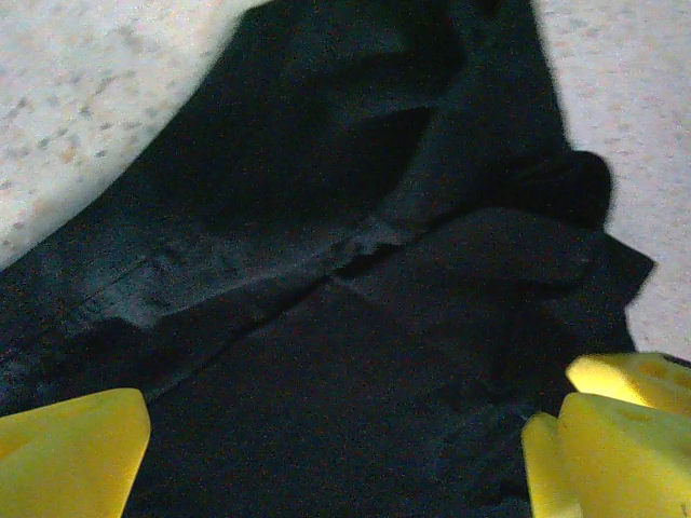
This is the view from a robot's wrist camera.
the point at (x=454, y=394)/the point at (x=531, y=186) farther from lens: The point at (x=454, y=394)
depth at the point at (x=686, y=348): 32.2 cm
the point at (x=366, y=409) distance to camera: 19.2 cm
